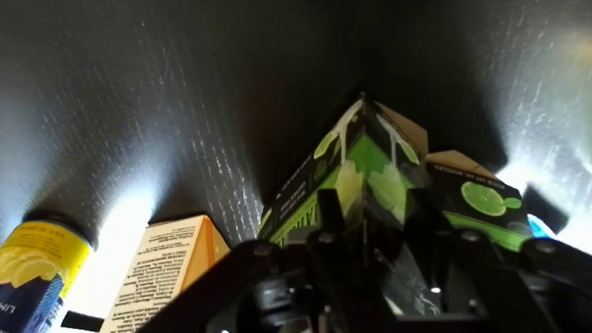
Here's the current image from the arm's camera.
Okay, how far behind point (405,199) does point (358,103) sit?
around 0.046 metres
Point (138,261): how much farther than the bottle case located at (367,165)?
around 0.102 metres
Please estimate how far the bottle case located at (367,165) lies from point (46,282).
around 0.219 metres
